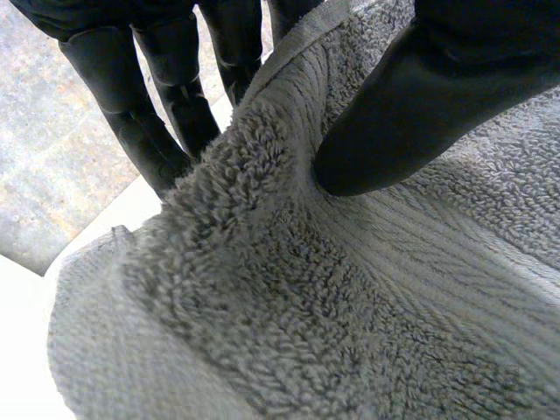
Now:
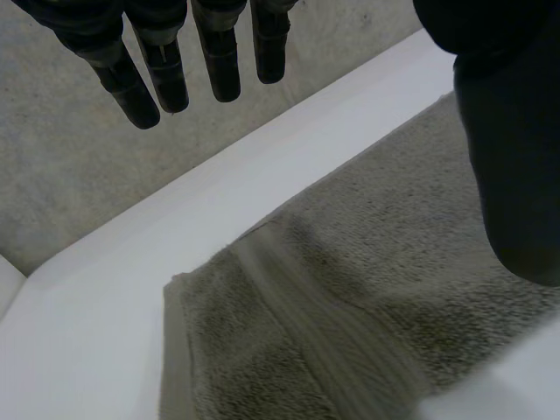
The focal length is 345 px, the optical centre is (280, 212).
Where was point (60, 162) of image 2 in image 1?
[44, 153]
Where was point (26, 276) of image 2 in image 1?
[42, 275]
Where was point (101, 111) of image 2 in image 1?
[73, 90]
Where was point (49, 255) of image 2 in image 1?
[58, 251]
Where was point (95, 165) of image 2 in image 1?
[81, 150]
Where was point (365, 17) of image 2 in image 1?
out of view
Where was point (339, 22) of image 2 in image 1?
out of view
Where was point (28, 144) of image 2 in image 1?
[4, 140]
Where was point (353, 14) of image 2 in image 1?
out of view
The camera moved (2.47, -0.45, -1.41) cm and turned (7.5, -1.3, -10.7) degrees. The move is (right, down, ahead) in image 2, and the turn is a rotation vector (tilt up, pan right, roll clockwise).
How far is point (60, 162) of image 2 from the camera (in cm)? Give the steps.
Match in image 1: (44, 153)
Lens distortion: small
With the camera's turn undone = (44, 153) rotated by (-7.5, 1.3, 10.7) degrees = (70, 159)
Disparity in x = 70 − 60 = 10 px
Pixels from centre = 70 − 280 = -210 px
Depth = (focal length × move right − pixels from centre × move ahead) ÷ disparity = (345 × 2.47 − (-210) × (-1.41)) ÷ 10 = (852.15 − 296.1) ÷ 10 = 556.05 ÷ 10 = 55.6 cm
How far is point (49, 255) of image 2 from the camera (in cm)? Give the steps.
Match in image 1: (58, 251)
Lens distortion: small
With the camera's turn undone = (58, 251) rotated by (-7.5, 1.3, 10.7) degrees = (58, 255)
Disparity in x = 58 − 49 = 9 px, too small to triangulate
Estimated depth ≈ 58.9 cm
